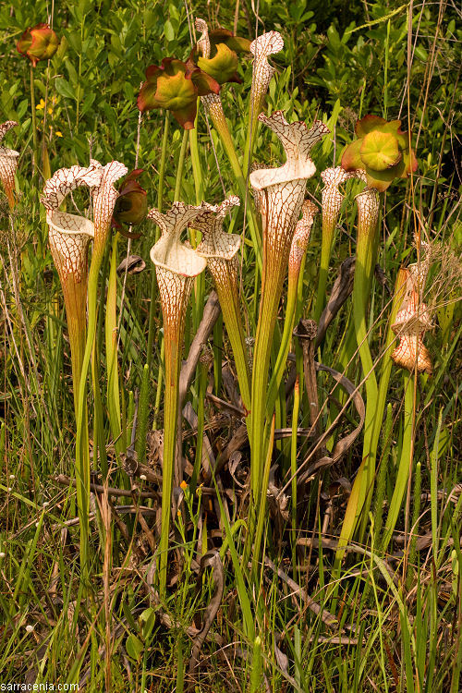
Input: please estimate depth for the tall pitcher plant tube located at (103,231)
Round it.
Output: Somewhere near 1.4 m.
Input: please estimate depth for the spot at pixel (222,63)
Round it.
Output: Somewhere near 1.6 m.
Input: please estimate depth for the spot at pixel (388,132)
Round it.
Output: Somewhere near 1.4 m.
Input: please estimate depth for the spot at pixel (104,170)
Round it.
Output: Somewhere near 1.4 m.
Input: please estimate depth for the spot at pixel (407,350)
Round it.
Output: Somewhere near 1.5 m.
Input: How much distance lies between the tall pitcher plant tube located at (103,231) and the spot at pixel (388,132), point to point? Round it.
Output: It's about 0.4 m.
